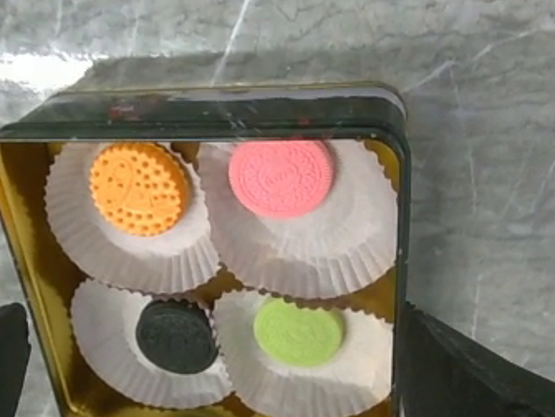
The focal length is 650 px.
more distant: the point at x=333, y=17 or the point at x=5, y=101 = the point at x=5, y=101
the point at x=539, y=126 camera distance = 10.6 inches
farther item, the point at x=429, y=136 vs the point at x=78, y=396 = the point at x=78, y=396
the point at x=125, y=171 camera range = 11.6 inches
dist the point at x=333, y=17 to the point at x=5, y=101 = 6.3 inches
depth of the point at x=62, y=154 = 11.4 inches
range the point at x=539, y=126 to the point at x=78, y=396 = 10.2 inches
